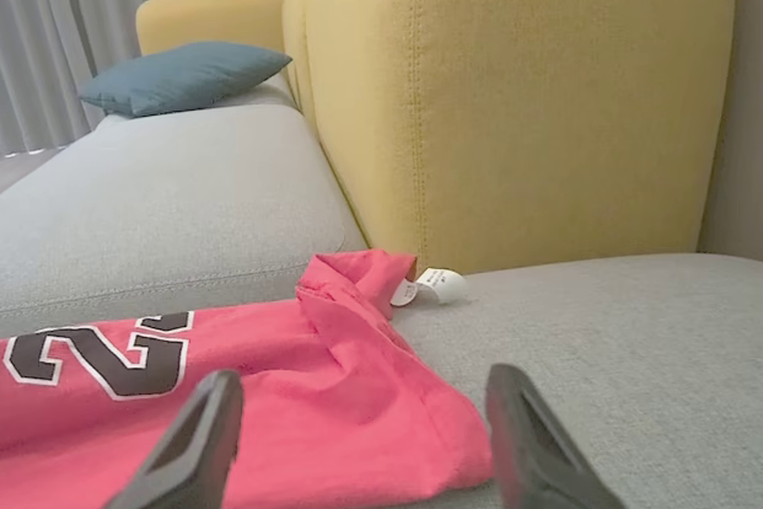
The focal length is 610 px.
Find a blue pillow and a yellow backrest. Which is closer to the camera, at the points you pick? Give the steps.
Blue pillow: at (177, 79), depth ≈ 155.1 cm
Yellow backrest: at (510, 15), depth ≈ 46.7 cm
Depths: 46.7 < 155.1
Answer: yellow backrest
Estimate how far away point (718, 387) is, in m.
0.289
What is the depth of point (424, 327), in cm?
36.7
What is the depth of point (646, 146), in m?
0.528
